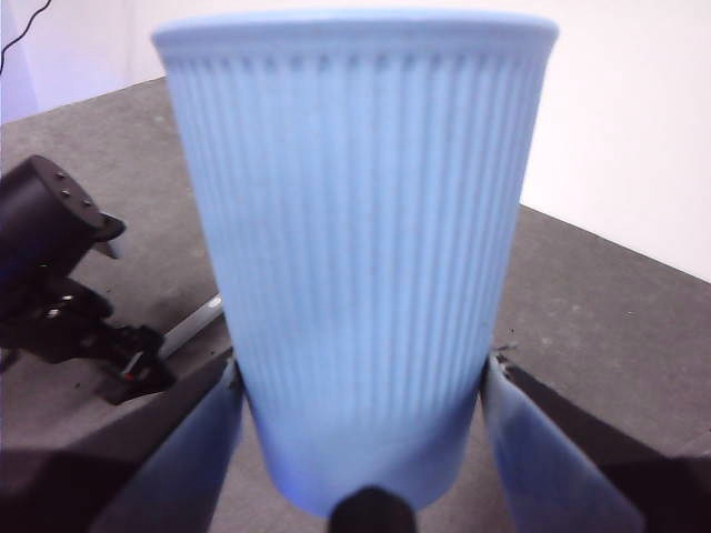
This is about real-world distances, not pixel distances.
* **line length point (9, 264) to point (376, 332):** 31.0 cm
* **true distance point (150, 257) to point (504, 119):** 58.8 cm
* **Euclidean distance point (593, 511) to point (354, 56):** 7.8 cm
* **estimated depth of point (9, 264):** 30.8 cm
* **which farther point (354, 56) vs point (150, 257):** Point (150, 257)
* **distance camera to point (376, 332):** 8.9 cm
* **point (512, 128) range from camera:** 7.9 cm
